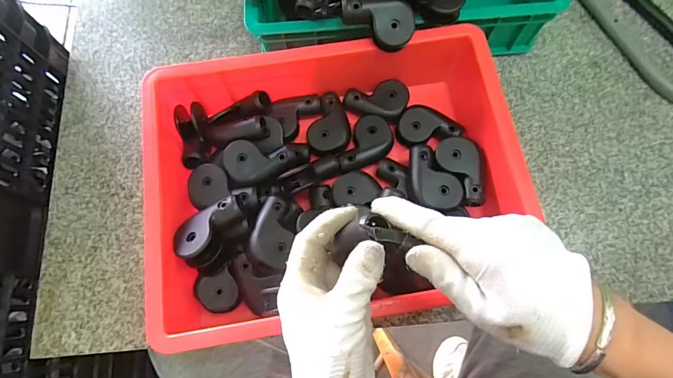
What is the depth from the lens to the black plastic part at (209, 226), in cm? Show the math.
Opposite edges: (234, 195), (184, 260)
Actual span across the line of sight ≈ 7.6 cm
Span in the image = √((234 − 184)² + (260 − 195)²) = 82 px
Focal length ≈ 400 px
Depth = focal length × actual span / span in the image = 400 × 7.6 / 82 = 37.1 cm
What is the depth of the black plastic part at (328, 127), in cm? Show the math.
Opposite edges: (328, 92), (328, 154)
Actual span across the line of sight ≈ 7.0 cm
Span in the image = 154 − 92 = 62 px
Depth = focal length × actual span / span in the image = 400 × 7.0 / 62 = 45.2 cm
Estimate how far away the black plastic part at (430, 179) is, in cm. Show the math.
Opposite edges: (410, 150), (460, 205)
Actual span across the line of sight ≈ 7.7 cm
Span in the image = √((460 − 410)² + (205 − 150)²) = 74 px
Depth = focal length × actual span / span in the image = 400 × 7.7 / 74 = 41.6 cm
